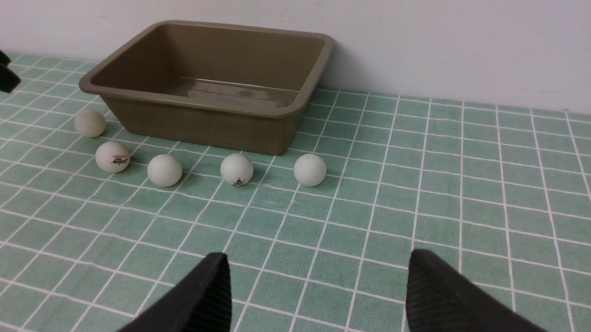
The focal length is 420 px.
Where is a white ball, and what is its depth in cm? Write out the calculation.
Location: (308, 166)
Opposite edges: (293, 170), (326, 170)
Span in the image = 326 − 293 = 33 px
Physical span ≈ 3.9 cm
Depth = focal length × physical span ÷ span in the image = 420 × 3.9 ÷ 33 = 49.6 cm
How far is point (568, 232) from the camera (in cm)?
45.2
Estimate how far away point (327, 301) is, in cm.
39.9
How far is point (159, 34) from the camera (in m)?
0.681
